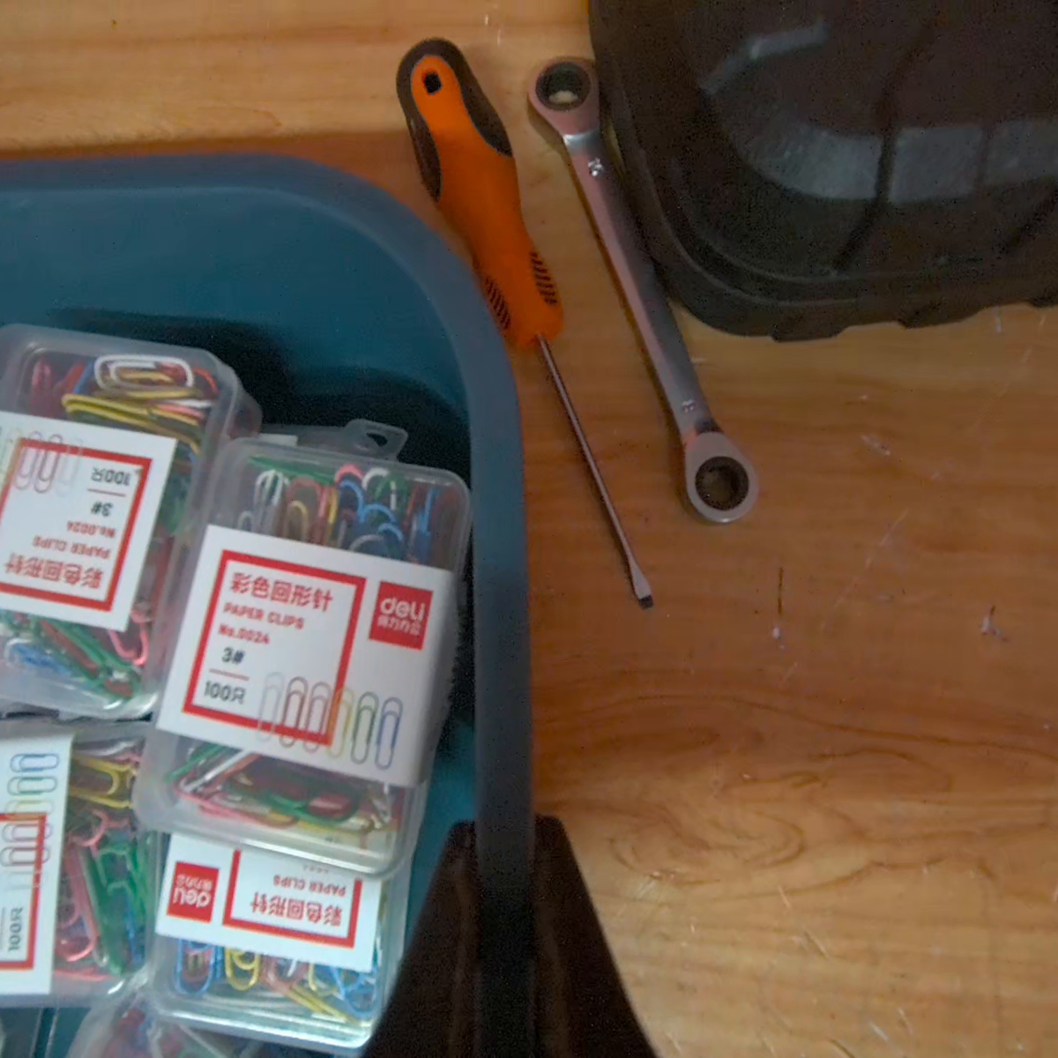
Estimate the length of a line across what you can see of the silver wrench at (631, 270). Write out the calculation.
Real size: about 13.8 cm
Endpoints: (548, 63), (733, 521)
Size in pixels = sqrt((733 - 548)^2 + (521 - 63)^2) = 494 px
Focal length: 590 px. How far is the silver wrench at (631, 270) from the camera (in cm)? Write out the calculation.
Distance = focal length * real size / size in pixels = 590 * 13.8 / 494 = 16.5 cm
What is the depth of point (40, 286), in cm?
13.7
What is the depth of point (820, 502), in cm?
15.7
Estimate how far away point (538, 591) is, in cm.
15.9
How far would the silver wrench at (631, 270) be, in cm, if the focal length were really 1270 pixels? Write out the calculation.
Distance = focal length * real size / size in pixels = 1270 * 13.8 / 494 = 35.5 cm
